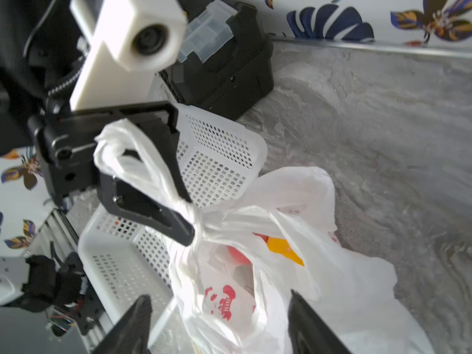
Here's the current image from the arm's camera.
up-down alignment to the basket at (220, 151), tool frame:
58 millimeters down
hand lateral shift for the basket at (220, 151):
4 millimeters left
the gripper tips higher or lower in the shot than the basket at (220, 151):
lower
